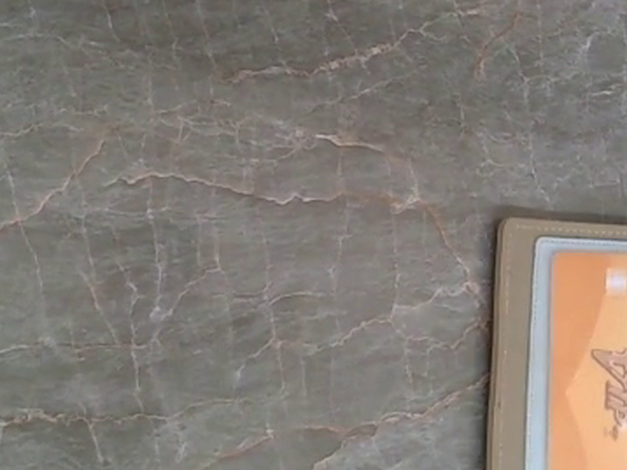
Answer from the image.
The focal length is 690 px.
distance camera the point at 566,346
I need it in cm. No need to be exact. 24
does the camera sit more than 55 cm from the point at 303,216
Answer yes or no. no
What is the depth value of the point at 519,142 (cm)? No need to be exact. 25
Next, the distance between the point at 480,20 and the point at 566,346. I need it in cm. No need to be exact. 12
Where along the depth axis is the point at 256,393, counting from the camera (cm)? No need to be exact. 23
